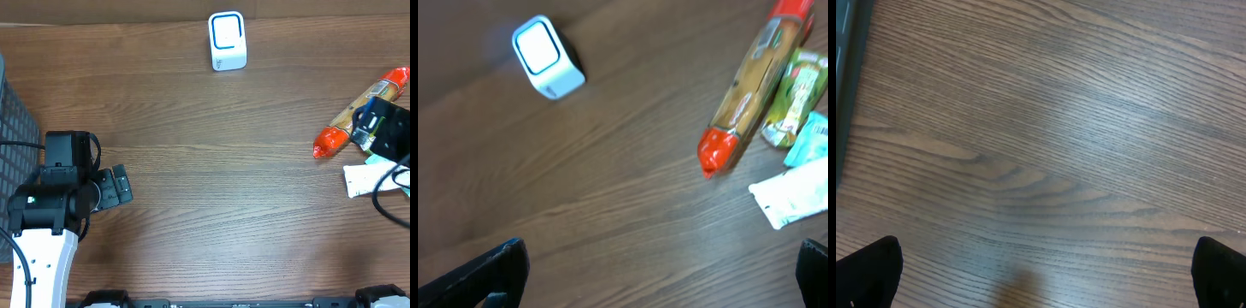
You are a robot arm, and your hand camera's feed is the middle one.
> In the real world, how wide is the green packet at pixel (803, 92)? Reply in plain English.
I'd say 5.3 cm.
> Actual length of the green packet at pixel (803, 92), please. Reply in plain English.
That's around 14.0 cm.
